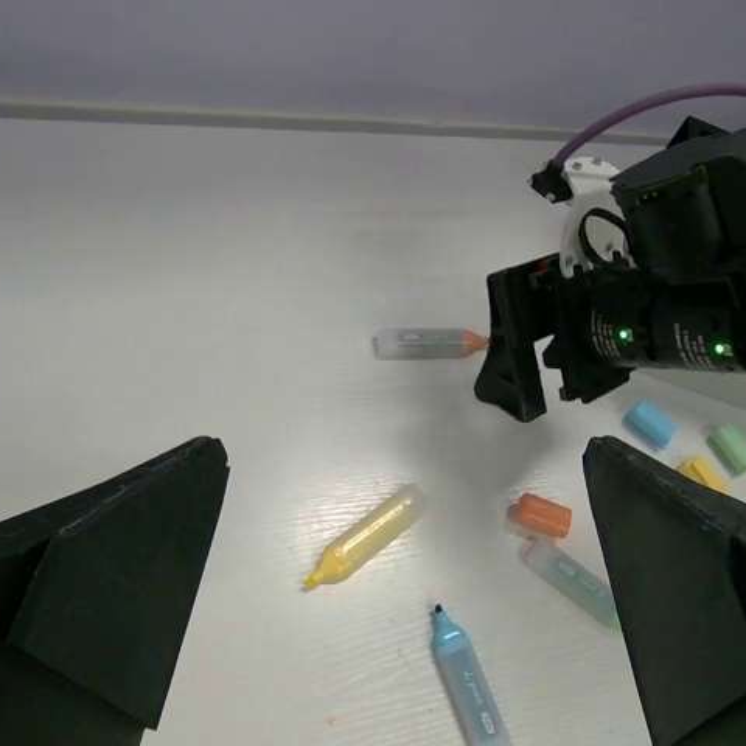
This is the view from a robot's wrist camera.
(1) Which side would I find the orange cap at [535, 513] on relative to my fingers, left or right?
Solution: right
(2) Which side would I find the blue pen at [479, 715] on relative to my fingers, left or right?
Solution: right
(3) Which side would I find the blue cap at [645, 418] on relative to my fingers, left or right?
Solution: right
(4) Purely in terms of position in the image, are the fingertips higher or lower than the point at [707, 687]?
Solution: higher
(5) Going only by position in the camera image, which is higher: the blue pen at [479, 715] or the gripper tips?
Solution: the gripper tips
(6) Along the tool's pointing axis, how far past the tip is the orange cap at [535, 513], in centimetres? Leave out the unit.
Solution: 13
